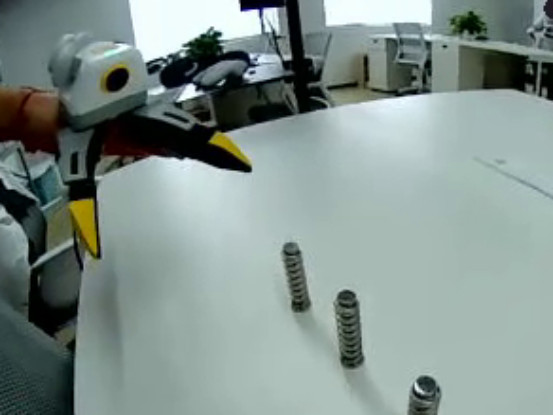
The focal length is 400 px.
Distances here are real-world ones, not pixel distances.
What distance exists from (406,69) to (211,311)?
4.787 metres

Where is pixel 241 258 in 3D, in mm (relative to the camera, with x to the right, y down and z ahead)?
(-36, 51, 404)

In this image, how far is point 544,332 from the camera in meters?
0.240

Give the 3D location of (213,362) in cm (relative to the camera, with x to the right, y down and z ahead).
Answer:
(-5.0, 11.3, 28.1)

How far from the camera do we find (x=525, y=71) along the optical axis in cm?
356.7

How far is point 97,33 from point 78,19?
0.315 meters

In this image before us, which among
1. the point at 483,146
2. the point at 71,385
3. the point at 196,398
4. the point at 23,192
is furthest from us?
the point at 23,192

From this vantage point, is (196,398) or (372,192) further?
(372,192)

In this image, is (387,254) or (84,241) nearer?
(84,241)

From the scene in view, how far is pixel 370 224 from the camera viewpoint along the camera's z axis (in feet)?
1.385

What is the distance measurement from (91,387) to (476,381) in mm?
295

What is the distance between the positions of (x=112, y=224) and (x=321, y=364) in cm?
41.5

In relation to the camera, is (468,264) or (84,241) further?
(468,264)

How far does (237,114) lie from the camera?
300.1 cm

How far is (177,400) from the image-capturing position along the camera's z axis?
25.3 centimetres

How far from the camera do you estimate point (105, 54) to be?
1.008 feet

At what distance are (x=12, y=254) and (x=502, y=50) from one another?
12.177 feet

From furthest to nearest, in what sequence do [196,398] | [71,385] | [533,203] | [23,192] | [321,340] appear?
[23,192] → [533,203] → [71,385] → [321,340] → [196,398]

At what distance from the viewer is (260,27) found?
4.431 metres

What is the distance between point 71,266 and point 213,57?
1.629m

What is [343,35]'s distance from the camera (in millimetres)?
4803

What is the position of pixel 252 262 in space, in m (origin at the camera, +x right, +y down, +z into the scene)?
(-0.024, 0.054, 0.395)

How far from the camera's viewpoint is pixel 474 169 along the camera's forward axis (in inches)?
20.72
